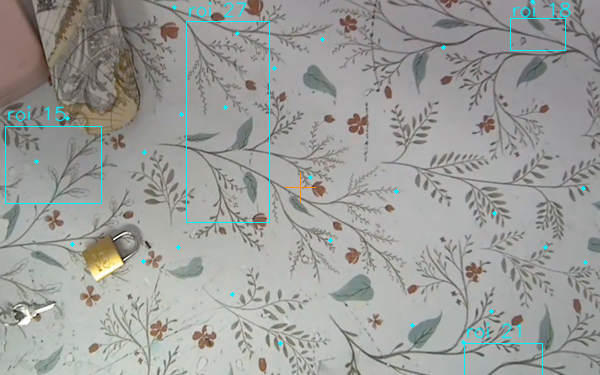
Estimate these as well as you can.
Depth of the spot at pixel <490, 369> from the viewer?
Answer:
The spot at pixel <490, 369> sits about 0.384 metres away.
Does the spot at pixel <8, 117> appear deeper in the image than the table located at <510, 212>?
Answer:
No
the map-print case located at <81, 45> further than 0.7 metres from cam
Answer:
No
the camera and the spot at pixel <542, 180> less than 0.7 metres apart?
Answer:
Yes
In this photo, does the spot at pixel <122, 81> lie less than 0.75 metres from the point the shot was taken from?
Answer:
Yes
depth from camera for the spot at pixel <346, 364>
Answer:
Maybe 0.366 metres.
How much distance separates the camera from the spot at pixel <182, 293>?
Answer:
Estimated at 0.352 metres.
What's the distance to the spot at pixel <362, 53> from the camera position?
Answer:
It's about 0.401 metres away.
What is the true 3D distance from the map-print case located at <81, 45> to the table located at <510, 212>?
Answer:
I get 0.359 metres.
